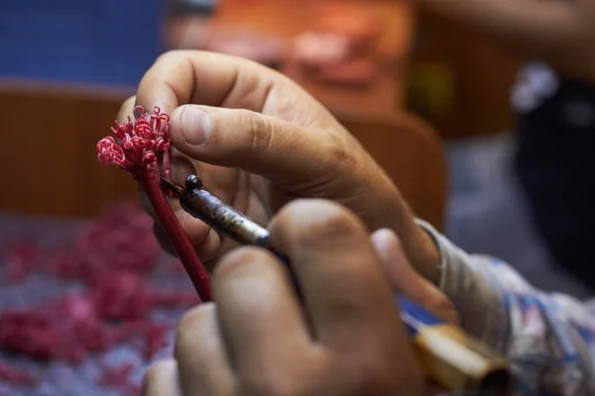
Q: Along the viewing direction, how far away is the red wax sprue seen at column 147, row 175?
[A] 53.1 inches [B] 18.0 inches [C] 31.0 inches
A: [B] 18.0 inches
